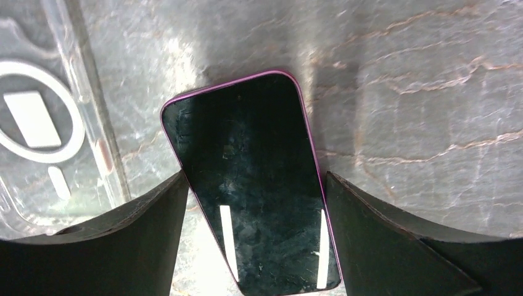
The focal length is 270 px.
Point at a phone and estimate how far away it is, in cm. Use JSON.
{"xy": [235, 123], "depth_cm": 13.1}
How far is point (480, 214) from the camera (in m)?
0.159
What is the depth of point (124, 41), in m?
0.124
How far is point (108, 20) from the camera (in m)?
0.121
